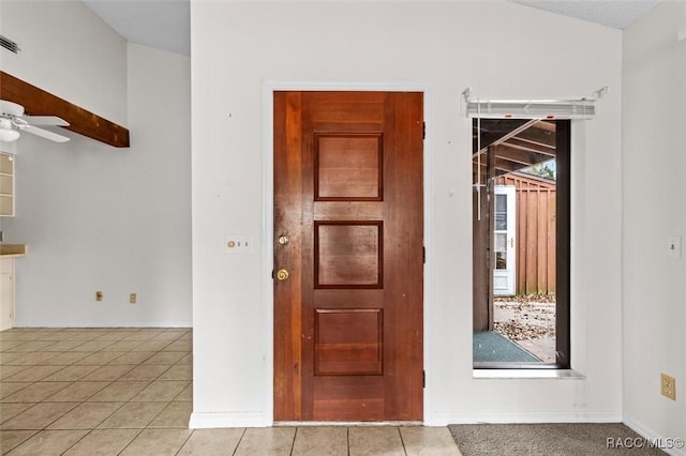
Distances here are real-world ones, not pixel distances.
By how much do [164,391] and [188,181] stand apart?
276cm

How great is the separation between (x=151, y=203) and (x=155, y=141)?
2.60ft

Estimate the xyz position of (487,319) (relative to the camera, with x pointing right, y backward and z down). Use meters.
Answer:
(1.01, -2.63, 0.64)

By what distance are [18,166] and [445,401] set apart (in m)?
5.71

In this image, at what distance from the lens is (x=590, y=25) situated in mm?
2305

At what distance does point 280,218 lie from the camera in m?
2.30

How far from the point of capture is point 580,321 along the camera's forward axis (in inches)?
93.1

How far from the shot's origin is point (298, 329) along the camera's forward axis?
2299mm

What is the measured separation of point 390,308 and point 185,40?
4.02m

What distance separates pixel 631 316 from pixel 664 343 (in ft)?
0.75

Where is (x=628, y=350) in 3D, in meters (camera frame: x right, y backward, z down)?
(1.72, -2.27, 0.74)

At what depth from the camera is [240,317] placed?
2275 mm

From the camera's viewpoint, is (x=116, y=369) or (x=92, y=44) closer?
(x=116, y=369)

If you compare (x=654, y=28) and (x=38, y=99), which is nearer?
(x=654, y=28)

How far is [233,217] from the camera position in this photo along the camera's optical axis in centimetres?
228

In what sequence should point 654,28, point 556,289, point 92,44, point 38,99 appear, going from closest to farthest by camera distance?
point 654,28 < point 556,289 < point 38,99 < point 92,44

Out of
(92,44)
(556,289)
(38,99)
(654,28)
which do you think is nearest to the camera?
(654,28)

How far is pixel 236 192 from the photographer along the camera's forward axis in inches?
89.4

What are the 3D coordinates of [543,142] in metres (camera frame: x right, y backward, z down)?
(1.38, -2.58, -0.58)

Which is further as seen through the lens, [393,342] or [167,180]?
[167,180]

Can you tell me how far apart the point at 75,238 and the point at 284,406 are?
406 centimetres

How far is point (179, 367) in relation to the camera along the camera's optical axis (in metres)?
3.35

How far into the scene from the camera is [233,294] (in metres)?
2.28
